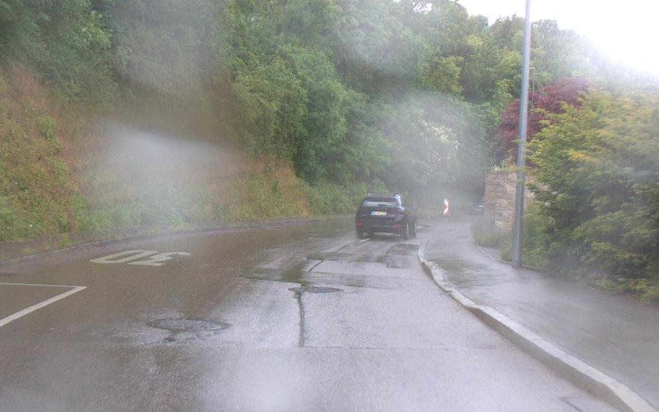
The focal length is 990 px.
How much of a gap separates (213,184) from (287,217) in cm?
426

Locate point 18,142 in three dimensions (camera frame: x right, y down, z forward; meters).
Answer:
(-7.48, -1.45, 23.32)

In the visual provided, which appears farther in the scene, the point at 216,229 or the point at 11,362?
the point at 216,229

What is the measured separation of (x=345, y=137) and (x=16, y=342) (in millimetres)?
52284

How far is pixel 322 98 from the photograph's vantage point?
171 feet

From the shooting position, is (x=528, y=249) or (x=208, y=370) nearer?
(x=208, y=370)

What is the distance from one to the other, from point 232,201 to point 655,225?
29.7 m

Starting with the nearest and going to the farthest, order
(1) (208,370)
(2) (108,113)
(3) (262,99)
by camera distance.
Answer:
(1) (208,370)
(2) (108,113)
(3) (262,99)

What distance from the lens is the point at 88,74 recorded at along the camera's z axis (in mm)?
29708

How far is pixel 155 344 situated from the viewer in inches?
357

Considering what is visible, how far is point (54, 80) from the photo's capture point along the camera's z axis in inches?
1111

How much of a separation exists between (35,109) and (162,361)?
1914 centimetres

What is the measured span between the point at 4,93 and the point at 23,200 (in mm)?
3143

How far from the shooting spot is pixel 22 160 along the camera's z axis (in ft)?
74.8

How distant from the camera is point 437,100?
75541mm

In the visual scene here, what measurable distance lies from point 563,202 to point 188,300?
562 cm

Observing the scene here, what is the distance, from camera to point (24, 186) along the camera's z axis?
72.8ft

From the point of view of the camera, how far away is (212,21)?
40.6 meters

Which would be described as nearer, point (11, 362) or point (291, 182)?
point (11, 362)

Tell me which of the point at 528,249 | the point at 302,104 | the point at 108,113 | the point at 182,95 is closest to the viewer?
the point at 528,249

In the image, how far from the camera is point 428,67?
3029 inches

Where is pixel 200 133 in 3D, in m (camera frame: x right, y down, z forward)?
(-5.05, -2.72, 38.37)

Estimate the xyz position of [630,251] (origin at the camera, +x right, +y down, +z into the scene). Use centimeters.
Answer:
(365, 52, 1221)
